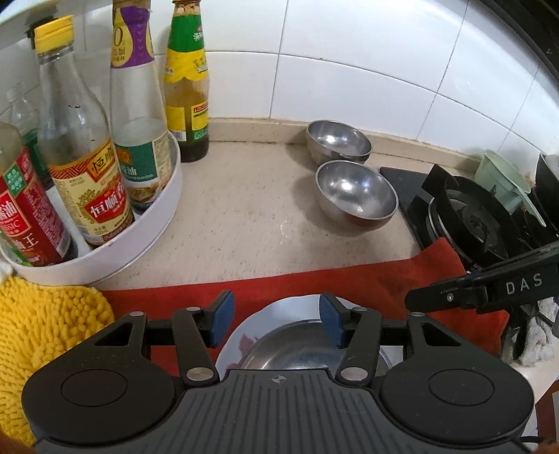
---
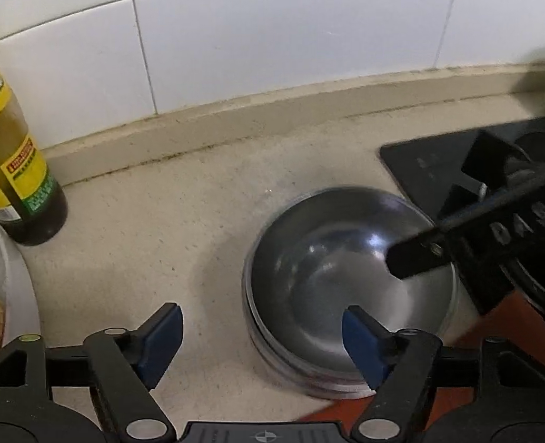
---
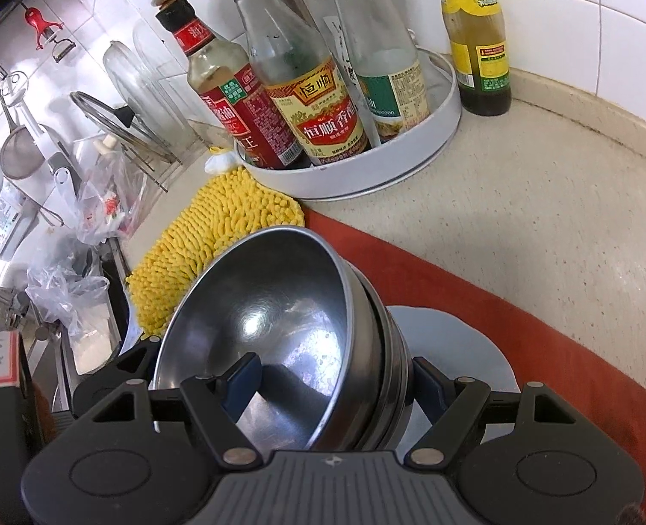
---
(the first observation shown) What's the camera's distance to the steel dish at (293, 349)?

202 millimetres

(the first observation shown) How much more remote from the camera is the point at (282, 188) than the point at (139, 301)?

137 millimetres

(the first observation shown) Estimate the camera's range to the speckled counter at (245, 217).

314 millimetres

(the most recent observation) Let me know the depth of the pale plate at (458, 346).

176 millimetres

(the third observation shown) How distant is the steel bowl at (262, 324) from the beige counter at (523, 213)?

227 millimetres

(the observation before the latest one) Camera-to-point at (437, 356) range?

89 millimetres

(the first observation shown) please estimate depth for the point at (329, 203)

281 millimetres

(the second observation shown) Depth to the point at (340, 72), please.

372 millimetres

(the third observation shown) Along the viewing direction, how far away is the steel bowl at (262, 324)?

162 millimetres

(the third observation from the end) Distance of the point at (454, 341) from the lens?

67 millimetres

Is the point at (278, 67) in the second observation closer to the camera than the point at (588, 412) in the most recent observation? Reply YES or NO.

NO

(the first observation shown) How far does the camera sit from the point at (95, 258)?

193 millimetres

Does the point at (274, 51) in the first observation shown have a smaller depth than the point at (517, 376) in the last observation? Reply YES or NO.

NO

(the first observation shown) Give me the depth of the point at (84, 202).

161 millimetres

